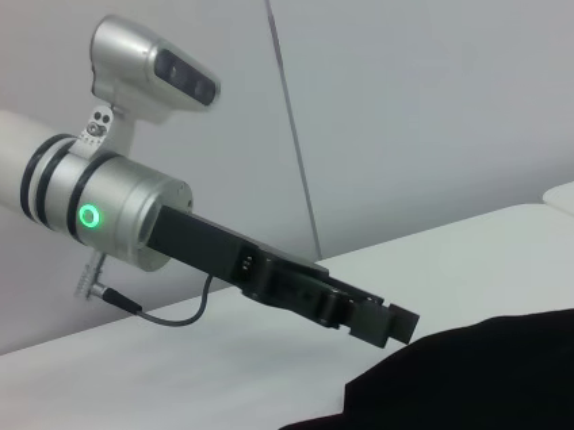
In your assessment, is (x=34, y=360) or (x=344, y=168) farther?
(x=344, y=168)

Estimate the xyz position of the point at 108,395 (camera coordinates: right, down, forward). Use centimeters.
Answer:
(-13.6, 13.8, 62.9)

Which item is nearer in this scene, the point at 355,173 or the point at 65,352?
the point at 65,352

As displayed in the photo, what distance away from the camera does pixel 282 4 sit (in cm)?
77.7

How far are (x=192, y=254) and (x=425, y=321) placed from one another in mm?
227

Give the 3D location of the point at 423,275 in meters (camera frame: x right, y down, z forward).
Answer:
(0.119, 0.053, 0.713)

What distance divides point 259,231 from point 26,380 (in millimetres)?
278

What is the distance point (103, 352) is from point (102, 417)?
11.3cm

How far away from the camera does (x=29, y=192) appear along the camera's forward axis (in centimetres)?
48.9

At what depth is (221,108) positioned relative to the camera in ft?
2.622

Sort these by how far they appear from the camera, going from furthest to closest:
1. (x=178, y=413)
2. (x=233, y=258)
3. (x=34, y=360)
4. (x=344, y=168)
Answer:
(x=344, y=168) → (x=34, y=360) → (x=178, y=413) → (x=233, y=258)

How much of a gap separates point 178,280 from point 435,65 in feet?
1.114

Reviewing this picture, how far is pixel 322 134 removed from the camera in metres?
0.828

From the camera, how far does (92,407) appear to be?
61.6 cm

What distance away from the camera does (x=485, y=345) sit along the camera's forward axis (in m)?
0.573

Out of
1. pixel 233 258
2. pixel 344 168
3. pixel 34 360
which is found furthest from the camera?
pixel 344 168

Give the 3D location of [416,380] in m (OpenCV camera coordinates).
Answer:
(0.086, 0.111, 0.545)

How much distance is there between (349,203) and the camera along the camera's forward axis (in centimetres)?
85.9

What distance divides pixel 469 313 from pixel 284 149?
28.1 cm

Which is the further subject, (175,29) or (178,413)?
(175,29)

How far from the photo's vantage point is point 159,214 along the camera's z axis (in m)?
0.487

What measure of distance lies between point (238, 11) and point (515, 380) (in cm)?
43.2

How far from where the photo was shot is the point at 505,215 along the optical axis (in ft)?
2.634
